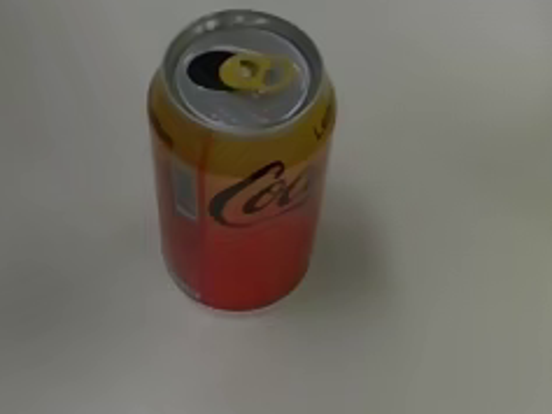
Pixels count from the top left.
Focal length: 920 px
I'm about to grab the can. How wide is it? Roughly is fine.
Somewhere near 60 millimetres.
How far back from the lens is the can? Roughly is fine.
It's roughly 300 millimetres from the lens.
